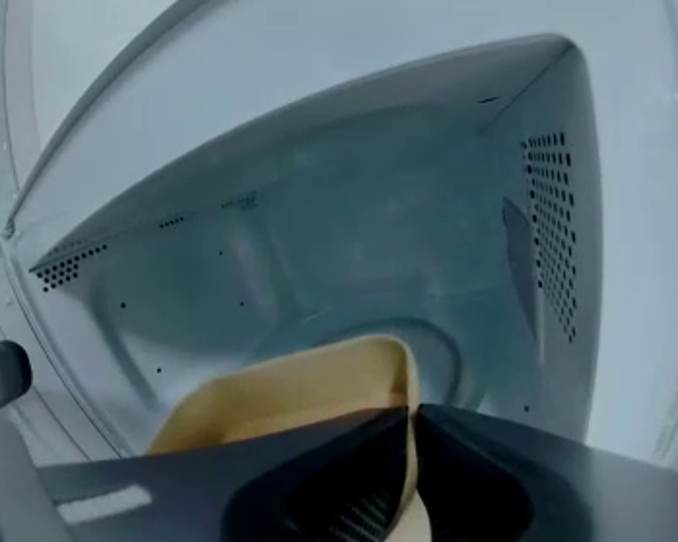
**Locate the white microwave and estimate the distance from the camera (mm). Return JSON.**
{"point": [366, 245], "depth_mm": 344}

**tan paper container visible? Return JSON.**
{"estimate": true}

